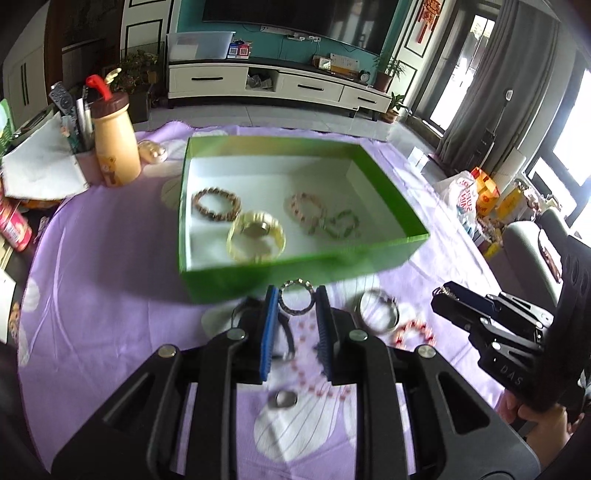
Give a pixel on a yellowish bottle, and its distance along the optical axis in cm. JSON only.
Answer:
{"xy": [115, 142], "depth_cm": 22.6}

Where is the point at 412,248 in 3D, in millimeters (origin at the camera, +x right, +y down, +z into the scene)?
(144, 17, 255)

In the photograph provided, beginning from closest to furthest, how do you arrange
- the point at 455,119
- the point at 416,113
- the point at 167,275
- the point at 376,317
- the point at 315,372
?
the point at 315,372
the point at 167,275
the point at 376,317
the point at 455,119
the point at 416,113

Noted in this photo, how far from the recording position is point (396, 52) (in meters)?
1.66

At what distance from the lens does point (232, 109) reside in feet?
4.96

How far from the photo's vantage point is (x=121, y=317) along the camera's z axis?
17.1 cm

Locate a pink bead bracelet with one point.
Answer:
(304, 212)

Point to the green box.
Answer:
(296, 275)

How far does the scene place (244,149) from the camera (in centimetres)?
30.8

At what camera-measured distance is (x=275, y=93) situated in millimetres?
1576

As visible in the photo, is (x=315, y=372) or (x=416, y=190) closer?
(x=315, y=372)

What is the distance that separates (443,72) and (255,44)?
7.615ft

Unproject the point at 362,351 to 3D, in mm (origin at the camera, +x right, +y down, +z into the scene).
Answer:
(24, 42, 72)

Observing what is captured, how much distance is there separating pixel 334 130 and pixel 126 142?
65.44 inches

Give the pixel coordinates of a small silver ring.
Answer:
(283, 399)

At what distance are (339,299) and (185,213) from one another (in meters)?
0.20

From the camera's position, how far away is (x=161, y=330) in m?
0.18

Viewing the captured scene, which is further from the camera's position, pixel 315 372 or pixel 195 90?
pixel 195 90

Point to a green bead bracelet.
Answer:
(341, 223)

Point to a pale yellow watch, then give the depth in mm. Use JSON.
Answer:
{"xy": [256, 236], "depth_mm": 268}

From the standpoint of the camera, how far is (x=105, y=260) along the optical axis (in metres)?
0.20

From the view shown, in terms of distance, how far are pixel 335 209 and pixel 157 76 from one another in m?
1.81

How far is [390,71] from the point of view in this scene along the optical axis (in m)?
1.81
